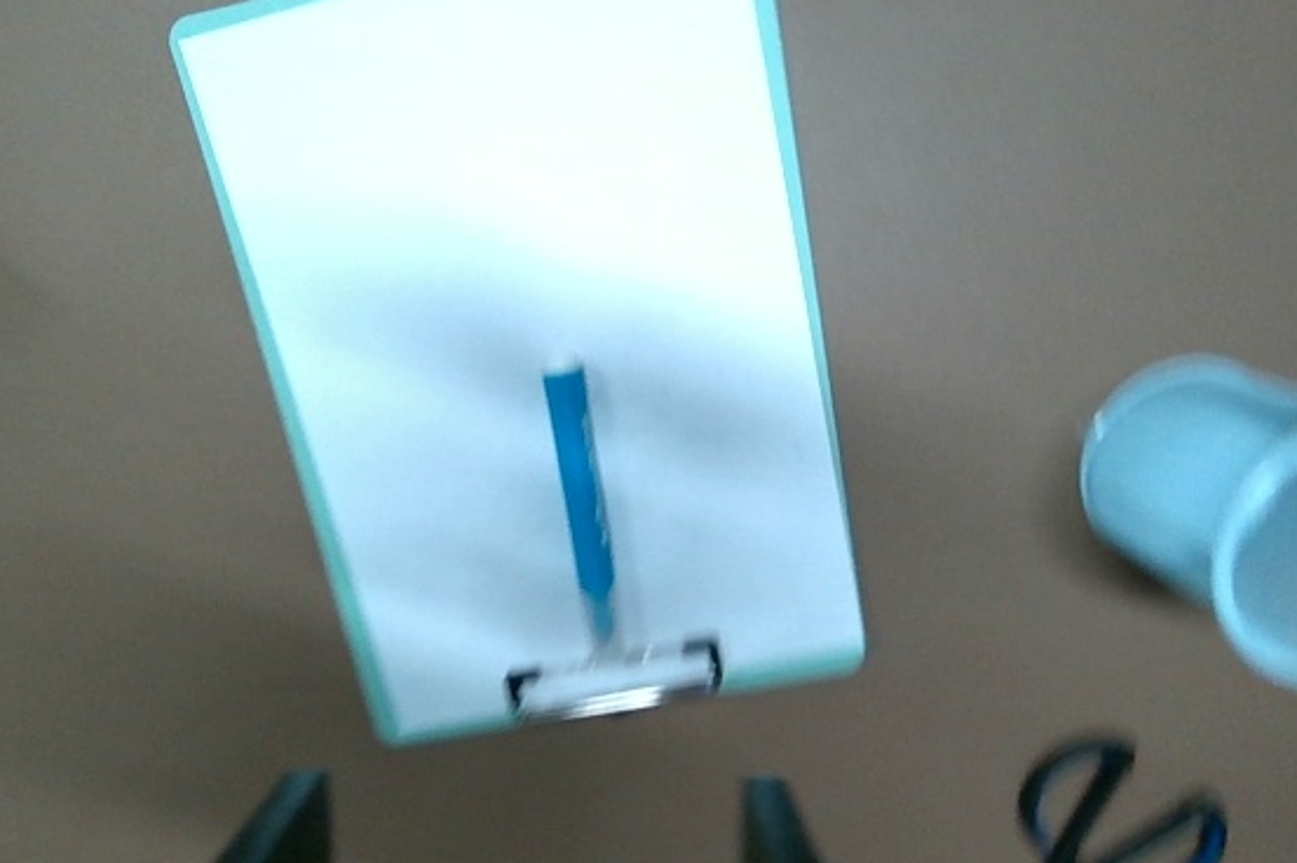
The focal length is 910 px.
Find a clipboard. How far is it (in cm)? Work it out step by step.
Pixel: (505, 158)
Edge pixels: (269, 367), (811, 282)
Apparent span = √((811 - 269)² + (367 - 282)²) = 549 px
Physical span ≈ 22.1 cm
Distance from the camera = focal length · physical span / apparent span = 910 · 22.1 / 549 = 36.6 cm
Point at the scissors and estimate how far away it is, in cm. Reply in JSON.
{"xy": [1197, 819], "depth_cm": 41.2}
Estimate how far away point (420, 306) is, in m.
0.362
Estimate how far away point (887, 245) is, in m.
0.350
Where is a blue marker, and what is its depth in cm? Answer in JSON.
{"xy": [566, 397], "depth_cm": 35.7}
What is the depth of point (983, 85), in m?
0.334
